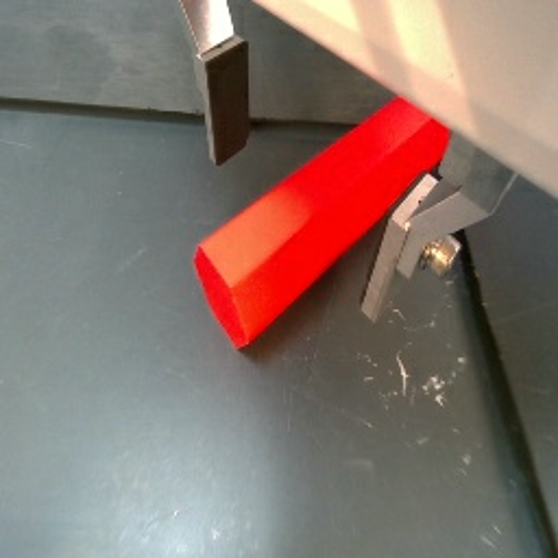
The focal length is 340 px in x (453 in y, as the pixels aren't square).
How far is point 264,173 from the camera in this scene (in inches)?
8.42

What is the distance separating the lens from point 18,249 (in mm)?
182

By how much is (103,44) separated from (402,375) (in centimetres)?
23.9

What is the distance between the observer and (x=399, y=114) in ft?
0.60

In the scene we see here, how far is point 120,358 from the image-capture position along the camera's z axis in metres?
0.15

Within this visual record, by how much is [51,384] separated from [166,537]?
7.3cm

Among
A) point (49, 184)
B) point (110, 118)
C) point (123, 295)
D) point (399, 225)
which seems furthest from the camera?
point (110, 118)

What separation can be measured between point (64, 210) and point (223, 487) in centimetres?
15.1

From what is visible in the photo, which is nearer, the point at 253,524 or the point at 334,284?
the point at 253,524

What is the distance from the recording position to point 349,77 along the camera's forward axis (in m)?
0.22

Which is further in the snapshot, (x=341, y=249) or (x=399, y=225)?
(x=341, y=249)

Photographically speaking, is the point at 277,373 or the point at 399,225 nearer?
the point at 399,225

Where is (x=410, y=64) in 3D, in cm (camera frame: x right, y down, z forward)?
(2.9, -3.4, 7.1)

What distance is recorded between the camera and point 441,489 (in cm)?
13.1

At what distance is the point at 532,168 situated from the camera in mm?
62

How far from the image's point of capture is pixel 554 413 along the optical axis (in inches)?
4.97

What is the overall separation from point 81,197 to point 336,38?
0.18 meters

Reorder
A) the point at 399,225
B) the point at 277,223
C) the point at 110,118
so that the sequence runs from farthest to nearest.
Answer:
the point at 110,118
the point at 277,223
the point at 399,225

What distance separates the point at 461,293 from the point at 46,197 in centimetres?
23.6

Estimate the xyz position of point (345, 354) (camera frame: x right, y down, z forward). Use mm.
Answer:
(34, 25, 157)

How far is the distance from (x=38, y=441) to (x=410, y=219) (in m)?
0.15

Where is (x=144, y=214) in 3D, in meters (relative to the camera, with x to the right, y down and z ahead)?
(-0.073, -0.029, 0.196)

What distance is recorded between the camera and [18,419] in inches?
5.51
